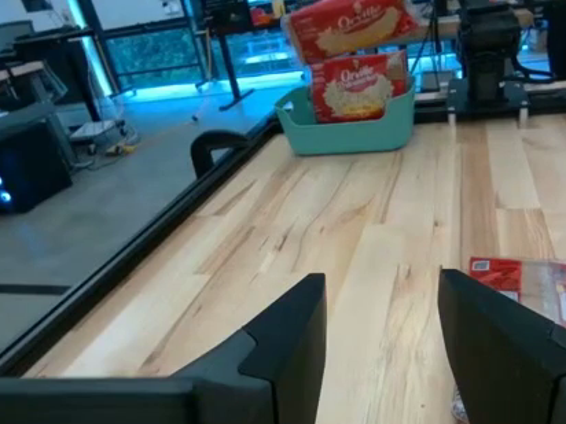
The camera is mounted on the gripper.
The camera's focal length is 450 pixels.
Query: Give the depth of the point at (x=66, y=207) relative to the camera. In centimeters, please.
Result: 327.9 centimeters or so.
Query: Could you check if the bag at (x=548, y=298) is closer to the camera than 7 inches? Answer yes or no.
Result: no
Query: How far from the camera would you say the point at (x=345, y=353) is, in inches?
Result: It's roughly 12.2 inches from the lens.
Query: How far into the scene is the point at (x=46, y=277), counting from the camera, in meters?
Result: It's about 2.397 meters away.
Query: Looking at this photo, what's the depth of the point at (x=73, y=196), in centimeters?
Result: Depth: 346.4 centimeters.
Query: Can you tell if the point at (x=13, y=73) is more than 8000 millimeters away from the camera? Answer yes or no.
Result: no
